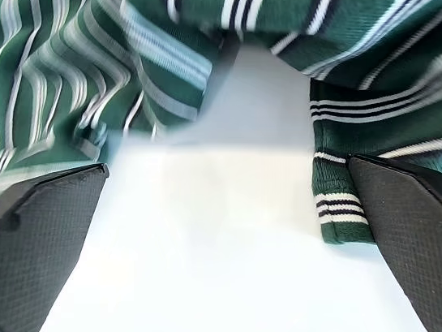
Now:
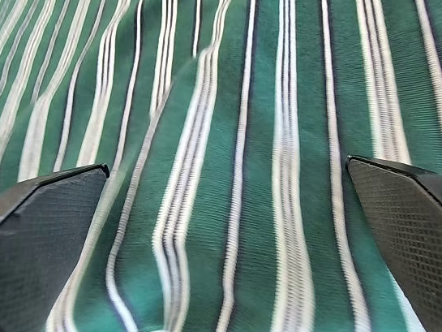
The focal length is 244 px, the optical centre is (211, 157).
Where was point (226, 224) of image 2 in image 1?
moved
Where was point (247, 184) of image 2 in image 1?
moved
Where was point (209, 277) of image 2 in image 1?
moved
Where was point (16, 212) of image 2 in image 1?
on the gripper
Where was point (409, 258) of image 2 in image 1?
on the gripper
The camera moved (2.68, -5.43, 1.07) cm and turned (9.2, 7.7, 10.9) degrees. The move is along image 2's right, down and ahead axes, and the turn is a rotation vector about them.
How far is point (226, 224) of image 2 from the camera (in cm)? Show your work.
Match in image 1: it moved, so can't triangulate
Depth ≈ 9.5 cm
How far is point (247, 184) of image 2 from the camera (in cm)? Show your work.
Match in image 1: it moved, so can't triangulate
Depth ≈ 10.1 cm
